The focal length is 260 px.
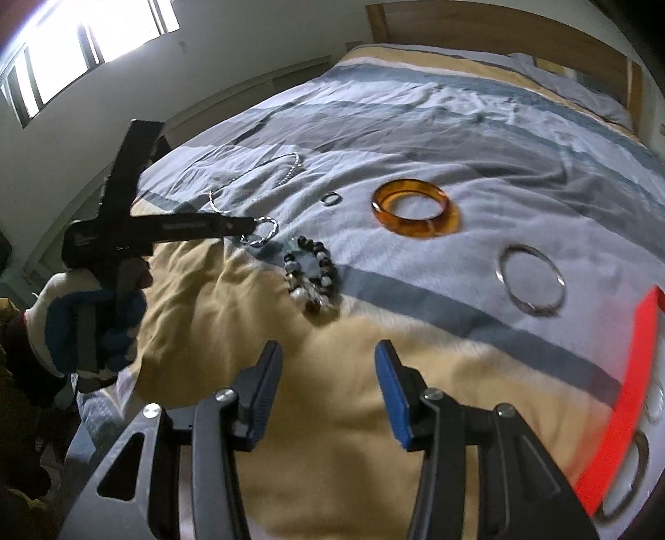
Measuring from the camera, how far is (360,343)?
0.158 meters

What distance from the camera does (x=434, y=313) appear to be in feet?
0.520

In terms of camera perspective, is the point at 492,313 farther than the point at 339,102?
No

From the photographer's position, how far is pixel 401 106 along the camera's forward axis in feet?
1.427

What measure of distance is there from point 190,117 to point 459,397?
61.13 inches

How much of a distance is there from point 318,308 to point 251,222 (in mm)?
117

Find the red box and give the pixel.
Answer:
(624, 399)

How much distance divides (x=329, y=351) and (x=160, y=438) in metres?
0.120

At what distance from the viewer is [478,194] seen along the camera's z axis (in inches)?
8.71

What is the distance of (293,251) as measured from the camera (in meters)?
0.227

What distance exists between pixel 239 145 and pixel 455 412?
21.59 inches

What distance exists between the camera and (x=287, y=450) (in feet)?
0.381

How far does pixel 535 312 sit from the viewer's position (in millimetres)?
140

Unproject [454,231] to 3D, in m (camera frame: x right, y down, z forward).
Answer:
(0.109, -0.042, 0.199)

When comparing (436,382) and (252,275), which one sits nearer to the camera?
(436,382)

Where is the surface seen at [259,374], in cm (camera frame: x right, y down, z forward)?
(-2.5, 3.4, 8.6)

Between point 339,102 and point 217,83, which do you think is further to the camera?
point 217,83

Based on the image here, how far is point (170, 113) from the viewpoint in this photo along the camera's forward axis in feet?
3.043
